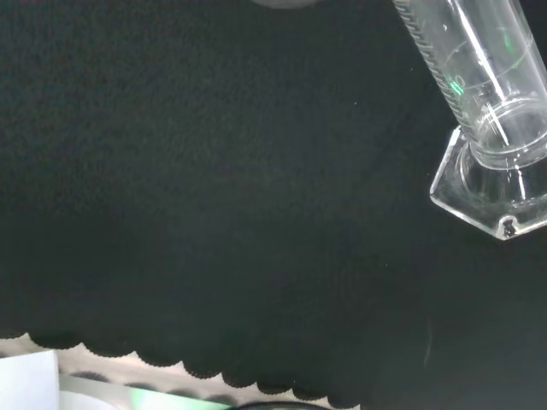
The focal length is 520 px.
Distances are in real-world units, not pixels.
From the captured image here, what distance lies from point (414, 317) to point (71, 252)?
27.0 centimetres

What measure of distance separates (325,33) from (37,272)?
23.0 cm

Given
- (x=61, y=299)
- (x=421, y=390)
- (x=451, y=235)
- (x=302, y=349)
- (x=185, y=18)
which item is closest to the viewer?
(x=185, y=18)

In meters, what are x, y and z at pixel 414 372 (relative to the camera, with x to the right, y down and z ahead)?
(0.123, 0.150, 0.470)

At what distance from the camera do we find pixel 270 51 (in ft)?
0.944

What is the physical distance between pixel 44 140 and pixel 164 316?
0.498 feet

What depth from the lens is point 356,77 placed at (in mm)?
306

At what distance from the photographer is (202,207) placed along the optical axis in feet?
1.093

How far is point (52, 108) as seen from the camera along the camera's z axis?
0.281 m

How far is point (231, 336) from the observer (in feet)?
1.312

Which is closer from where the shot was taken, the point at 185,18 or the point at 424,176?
the point at 185,18

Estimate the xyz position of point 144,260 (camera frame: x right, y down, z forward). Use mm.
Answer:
(-87, 36, 346)

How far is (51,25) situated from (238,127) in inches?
4.32

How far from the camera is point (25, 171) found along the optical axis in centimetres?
29.6

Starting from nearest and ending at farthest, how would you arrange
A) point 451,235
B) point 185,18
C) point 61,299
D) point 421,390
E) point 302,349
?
point 185,18 < point 61,299 < point 451,235 < point 302,349 < point 421,390

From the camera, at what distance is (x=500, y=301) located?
44.2 centimetres

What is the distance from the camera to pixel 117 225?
32.7cm

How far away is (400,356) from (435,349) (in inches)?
1.27

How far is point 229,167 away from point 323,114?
2.60 inches

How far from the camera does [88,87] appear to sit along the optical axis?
279 mm

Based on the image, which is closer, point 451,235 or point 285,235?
point 285,235

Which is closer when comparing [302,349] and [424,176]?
[424,176]

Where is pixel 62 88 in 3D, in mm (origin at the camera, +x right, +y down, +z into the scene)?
(-112, -62, 276)
